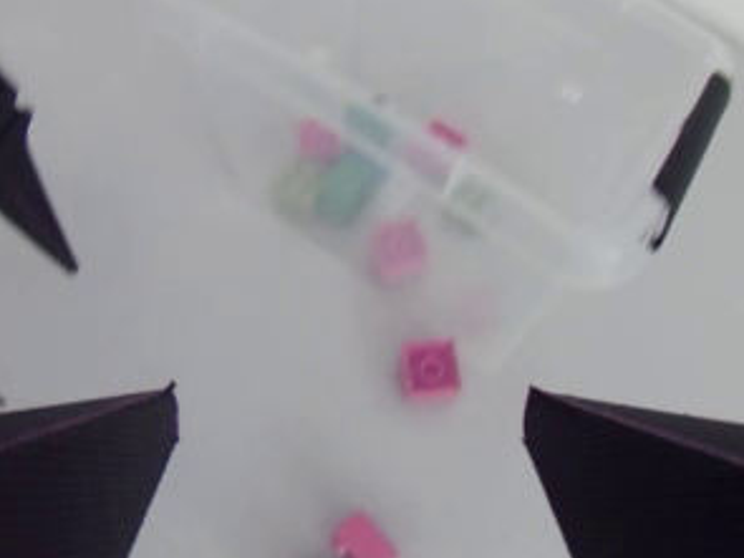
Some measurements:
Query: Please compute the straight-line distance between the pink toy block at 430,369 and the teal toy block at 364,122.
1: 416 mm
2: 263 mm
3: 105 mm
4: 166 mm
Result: 4
